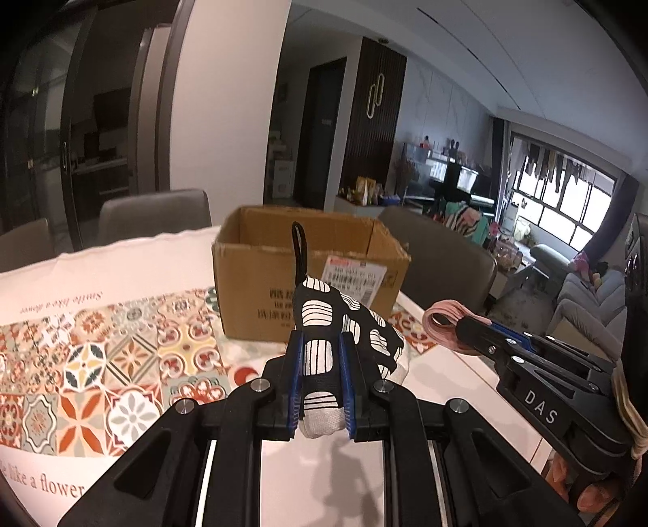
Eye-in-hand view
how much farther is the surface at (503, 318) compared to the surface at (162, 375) 1.44 meters
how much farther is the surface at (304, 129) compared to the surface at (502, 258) 1.48 meters
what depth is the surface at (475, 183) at 3.52 meters
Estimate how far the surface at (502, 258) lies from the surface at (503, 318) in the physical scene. 0.53 meters
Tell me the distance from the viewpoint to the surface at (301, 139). 3.19 meters
